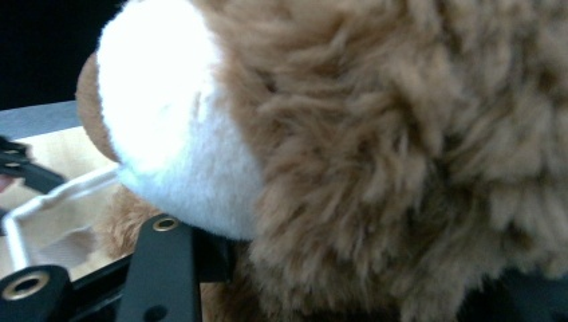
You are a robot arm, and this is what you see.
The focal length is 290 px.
Query: Is the distance from the camera to the surface at (160, 270) greater than the distance to the surface at (106, 163)? Answer yes or no.
Result: no
Query: I'm wondering how far the surface at (20, 146) is from the surface at (160, 270). Report lengths in inches.
Result: 11.8
Query: How far does the surface at (102, 175) sit from the surface at (106, 163)? Report lengths in inches.
Result: 11.9
Query: For this image, is the camera closer to the surface at (16, 196) or not, when compared with the surface at (102, 175)? Answer yes or no.
Result: no
Query: Which is the more faraway one, the surface at (149, 258) or the surface at (27, 181)?
Result: surface at (27, 181)
